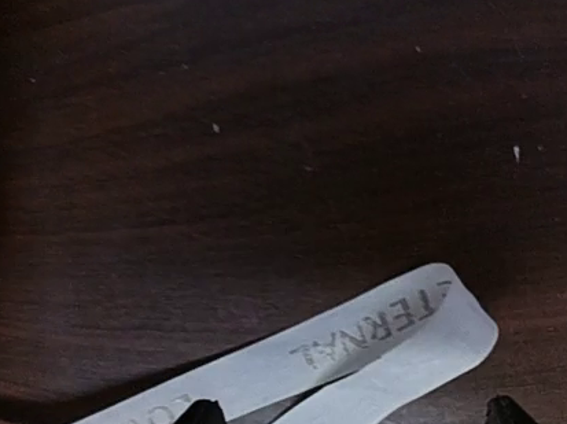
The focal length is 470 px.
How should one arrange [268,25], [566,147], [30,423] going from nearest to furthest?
[566,147]
[268,25]
[30,423]

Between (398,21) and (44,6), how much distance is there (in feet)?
0.540

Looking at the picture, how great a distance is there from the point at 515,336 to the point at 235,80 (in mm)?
136

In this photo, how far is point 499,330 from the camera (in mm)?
144

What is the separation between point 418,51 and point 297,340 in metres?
0.110

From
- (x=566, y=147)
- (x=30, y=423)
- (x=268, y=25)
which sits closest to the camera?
(x=566, y=147)

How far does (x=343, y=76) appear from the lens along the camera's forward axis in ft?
0.512

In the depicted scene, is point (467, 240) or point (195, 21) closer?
point (467, 240)

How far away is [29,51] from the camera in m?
0.191

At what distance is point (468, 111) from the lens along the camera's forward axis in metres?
0.146

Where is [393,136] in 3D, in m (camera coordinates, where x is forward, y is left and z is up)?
(0.152, -0.037, 0.025)

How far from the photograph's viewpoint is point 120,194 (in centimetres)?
17.7

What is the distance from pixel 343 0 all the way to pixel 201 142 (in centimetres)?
7.4

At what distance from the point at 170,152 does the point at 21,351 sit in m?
0.124

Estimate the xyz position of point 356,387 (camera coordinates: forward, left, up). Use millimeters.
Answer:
(153, -24, -61)

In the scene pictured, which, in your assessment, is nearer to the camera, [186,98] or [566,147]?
[566,147]

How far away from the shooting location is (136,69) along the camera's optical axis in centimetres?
17.6

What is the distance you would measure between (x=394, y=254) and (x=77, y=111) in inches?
5.53

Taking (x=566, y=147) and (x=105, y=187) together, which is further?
(x=105, y=187)

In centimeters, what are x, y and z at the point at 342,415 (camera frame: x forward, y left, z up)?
(15.6, -1.9, -7.3)

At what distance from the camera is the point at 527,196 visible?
14.2 centimetres

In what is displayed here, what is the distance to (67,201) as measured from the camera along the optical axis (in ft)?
0.604

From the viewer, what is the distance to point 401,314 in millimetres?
152
